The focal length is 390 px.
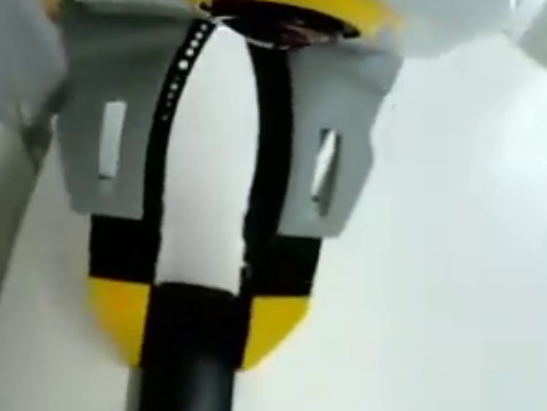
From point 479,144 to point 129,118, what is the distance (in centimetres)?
34.6

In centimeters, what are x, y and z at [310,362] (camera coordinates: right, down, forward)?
(1.9, 7.2, 17.3)

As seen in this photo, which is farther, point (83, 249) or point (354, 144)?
point (83, 249)

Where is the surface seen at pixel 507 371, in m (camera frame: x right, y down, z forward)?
(0.166, 0.099, 0.215)

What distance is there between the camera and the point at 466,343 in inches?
8.38

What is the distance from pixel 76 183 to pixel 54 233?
0.266 ft

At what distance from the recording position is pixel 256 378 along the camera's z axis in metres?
0.161

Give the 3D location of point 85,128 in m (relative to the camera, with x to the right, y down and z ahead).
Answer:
(-0.050, -0.023, 0.097)

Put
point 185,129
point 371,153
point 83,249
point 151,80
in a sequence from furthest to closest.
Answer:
point 185,129 > point 83,249 > point 371,153 > point 151,80

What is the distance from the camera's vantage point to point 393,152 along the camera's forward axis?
0.280 m

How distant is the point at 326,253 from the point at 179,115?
11.9 centimetres

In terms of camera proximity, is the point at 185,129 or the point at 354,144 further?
the point at 185,129

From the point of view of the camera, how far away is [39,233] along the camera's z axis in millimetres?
162

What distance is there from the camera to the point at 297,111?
10.9cm

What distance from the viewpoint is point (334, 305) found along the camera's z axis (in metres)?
0.195

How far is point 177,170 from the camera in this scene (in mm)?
207

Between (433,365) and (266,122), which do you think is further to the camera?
(433,365)

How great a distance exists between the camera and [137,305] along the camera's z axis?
12.3 cm

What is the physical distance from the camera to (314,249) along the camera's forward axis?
0.421ft

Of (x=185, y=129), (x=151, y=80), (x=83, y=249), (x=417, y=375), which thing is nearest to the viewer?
(x=151, y=80)

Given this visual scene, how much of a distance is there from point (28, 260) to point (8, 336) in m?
0.038

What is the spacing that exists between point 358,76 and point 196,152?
0.131 m
